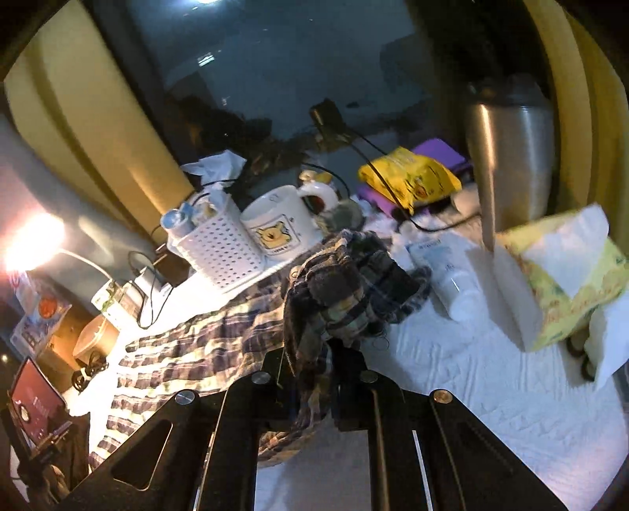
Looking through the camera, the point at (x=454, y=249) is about 8.9 inches away.
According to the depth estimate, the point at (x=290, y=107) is 14.8 inches from the camera.
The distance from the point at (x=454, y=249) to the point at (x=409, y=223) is 2.6 inches.
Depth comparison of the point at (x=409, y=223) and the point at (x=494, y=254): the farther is the point at (x=409, y=223).
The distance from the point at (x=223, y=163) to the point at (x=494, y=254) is 16.1 inches.
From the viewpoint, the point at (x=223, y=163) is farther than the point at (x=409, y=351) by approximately 7.5 inches.
